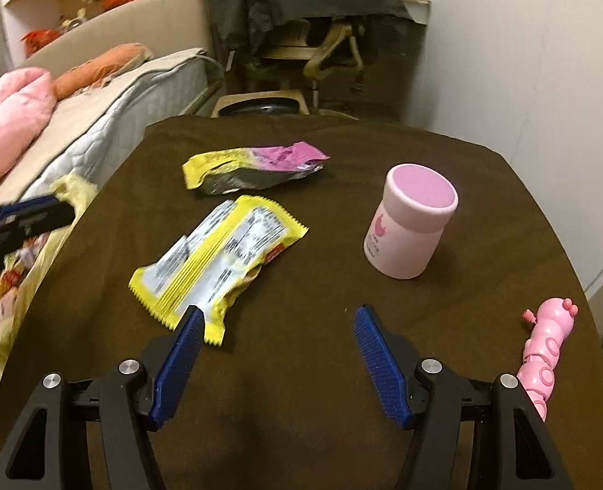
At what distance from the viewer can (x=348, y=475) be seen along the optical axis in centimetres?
11.3

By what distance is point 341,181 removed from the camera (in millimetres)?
271

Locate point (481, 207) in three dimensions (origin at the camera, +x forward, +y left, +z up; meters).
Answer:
(0.266, -0.197, 0.039)

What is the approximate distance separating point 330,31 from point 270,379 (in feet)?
3.349

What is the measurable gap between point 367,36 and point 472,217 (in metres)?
0.852

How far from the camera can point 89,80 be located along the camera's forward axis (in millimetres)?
715

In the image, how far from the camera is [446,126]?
0.935m

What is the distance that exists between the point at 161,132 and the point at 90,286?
25.2 centimetres

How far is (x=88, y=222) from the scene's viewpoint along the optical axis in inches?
8.71

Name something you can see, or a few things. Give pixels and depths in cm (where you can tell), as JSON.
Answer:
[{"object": "pink jar", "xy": [411, 219], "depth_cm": 16.5}, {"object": "crumpled yellow-and-pink wrapper", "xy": [252, 168], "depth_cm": 24.0}, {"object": "pink toy", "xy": [545, 357]}, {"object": "yellow wrapper", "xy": [220, 261], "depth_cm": 18.1}]

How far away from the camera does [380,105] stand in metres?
1.529

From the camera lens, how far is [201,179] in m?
0.235

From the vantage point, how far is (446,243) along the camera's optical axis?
22.8 cm

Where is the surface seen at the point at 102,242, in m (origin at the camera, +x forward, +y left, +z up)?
(0.206, 0.173, 0.001)

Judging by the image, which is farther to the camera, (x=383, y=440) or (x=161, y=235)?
(x=161, y=235)

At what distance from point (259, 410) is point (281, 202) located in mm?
169

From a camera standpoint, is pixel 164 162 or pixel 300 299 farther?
pixel 164 162

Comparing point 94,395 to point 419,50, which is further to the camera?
point 419,50
